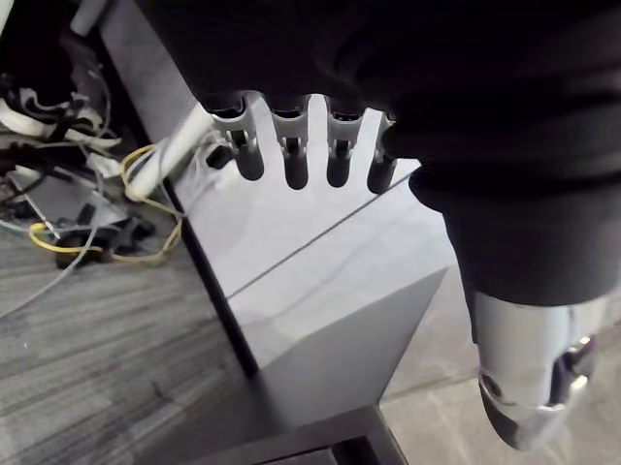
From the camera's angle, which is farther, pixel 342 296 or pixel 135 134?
pixel 135 134

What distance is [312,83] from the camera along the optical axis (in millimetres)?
71

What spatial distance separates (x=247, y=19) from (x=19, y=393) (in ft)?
2.355

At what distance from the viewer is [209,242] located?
2.872ft

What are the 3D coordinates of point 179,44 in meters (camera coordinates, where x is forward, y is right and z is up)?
(0.063, -0.030, 0.043)

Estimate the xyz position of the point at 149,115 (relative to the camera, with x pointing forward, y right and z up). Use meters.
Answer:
(0.966, -0.557, 0.416)

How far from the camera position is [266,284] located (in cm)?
79.2

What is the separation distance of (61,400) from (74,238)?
1.087 feet

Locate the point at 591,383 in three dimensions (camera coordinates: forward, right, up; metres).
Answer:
(0.119, 0.113, -0.059)

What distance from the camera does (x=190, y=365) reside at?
74.7 cm

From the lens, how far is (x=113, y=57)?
103.4 cm

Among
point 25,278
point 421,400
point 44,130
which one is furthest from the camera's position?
point 44,130

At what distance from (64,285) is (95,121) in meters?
0.476

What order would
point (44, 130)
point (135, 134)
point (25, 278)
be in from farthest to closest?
point (135, 134) → point (44, 130) → point (25, 278)

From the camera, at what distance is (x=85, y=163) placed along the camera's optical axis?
767mm

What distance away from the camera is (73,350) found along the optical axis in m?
0.574

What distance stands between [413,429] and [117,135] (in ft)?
3.613

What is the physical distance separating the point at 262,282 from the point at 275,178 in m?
0.281

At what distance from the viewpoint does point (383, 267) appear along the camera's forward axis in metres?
0.644

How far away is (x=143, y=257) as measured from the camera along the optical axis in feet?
2.561

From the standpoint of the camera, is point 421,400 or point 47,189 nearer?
point 421,400

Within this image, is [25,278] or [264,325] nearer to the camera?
[25,278]

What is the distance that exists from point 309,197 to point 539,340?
0.669m
